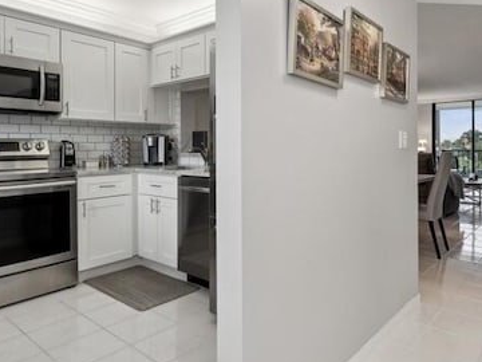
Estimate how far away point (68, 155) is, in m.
3.389
